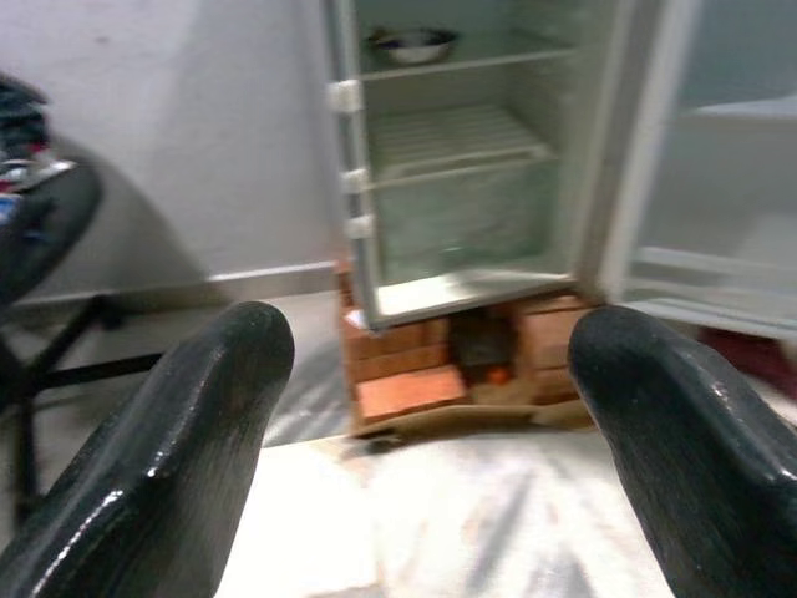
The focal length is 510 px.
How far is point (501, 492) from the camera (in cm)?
89.4
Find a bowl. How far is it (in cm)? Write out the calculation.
Location: (414, 46)
Edge pixels: (371, 46), (452, 46)
Size in the image = 452 − 371 = 81 px
Actual size ≈ 12.7 cm
Depth = focal length × actual size ÷ size in the image = 510 × 12.7 ÷ 81 = 80.0 cm
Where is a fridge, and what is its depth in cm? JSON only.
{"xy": [599, 148], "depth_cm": 81.0}
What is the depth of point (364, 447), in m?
0.971
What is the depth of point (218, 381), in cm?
7.1
